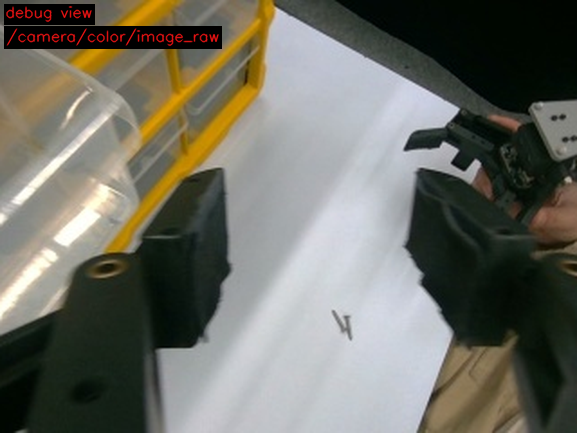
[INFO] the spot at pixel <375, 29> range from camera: 56.5 in
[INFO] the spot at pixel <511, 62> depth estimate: 47.1 in
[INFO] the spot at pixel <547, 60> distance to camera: 44.6 in
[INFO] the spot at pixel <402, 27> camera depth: 52.8 in
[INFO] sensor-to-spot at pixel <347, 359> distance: 15.0 in
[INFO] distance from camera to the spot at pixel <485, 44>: 47.4 in
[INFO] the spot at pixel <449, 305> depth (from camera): 3.5 in
